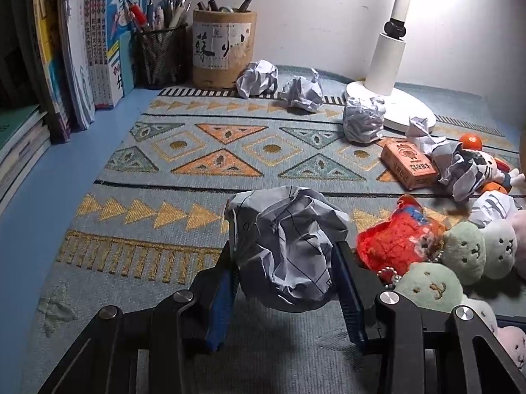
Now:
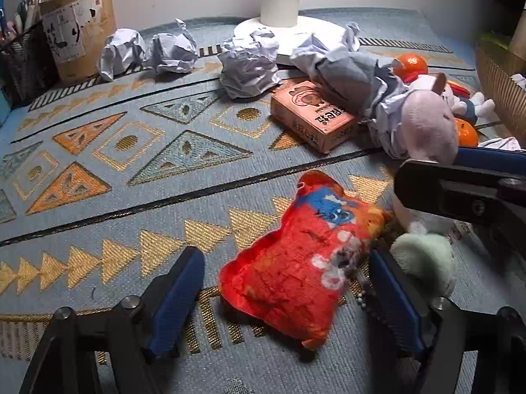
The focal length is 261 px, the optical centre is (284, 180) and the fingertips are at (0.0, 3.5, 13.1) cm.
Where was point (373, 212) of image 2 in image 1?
[441, 224]
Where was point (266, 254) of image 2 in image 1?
[381, 233]
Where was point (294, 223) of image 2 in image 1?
[398, 219]
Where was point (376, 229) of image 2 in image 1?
[441, 232]
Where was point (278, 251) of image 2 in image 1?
[390, 231]
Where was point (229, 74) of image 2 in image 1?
[352, 123]
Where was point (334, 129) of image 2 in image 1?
[419, 175]
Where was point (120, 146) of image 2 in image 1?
[267, 149]
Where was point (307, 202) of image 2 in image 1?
[405, 210]
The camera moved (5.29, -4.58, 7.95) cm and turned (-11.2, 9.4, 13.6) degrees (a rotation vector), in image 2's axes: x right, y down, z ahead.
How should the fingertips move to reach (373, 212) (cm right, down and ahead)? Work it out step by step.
Match in image 1: (441, 224)
Lens distortion: significant, but it mostly cancels in the depth
Corrected for the turn = (441, 224) rotated by (11.2, -9.4, -13.6) degrees = (387, 141)
Parallax in y = 141 - 212 = -71 px
Pixels from centre = 141 - 180 = -39 px
Depth = (focal length * move down - pixels from centre * move ahead) / parallax = (261 * (-4.58) - (-39) * 7.95) / (-71) = (-1195.38 - (-310.05)) / (-71) = -885.33 / (-71) = 12.5 cm
Right of the camera ~ 4.4 cm
Down from the camera ~ 1.6 cm
Offset = (right, down, depth) - fingertips = (4.4, 1.6, 12.5) - (0.0, 3.5, 13.1) = (4.4, -1.9, -0.6) cm
Between the fingers? no
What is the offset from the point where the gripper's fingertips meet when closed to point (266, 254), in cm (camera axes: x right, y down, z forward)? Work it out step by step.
Match in image 1: (381, 233)
Lens distortion: small
Corrected for the turn = (381, 233) rotated by (11.2, -9.4, -13.6) degrees = (337, 163)
Parallax in y = 163 - 254 = -91 px
Pixels from centre = 163 - 180 = -17 px
Depth = (focal length * move down - pixels from centre * move ahead) / parallax = (261 * (-4.58) - (-17) * 7.95) / (-91) = (-1195.38 - (-135.15)) / (-91) = -1060.23 / (-91) = 11.7 cm
Right of the camera ~ -0.9 cm
Down from the camera ~ 3.4 cm
Offset = (right, down, depth) - fingertips = (-0.9, 3.4, 11.7) - (0.0, 3.5, 13.1) = (-0.9, -0.1, -1.4) cm
Between the fingers? yes
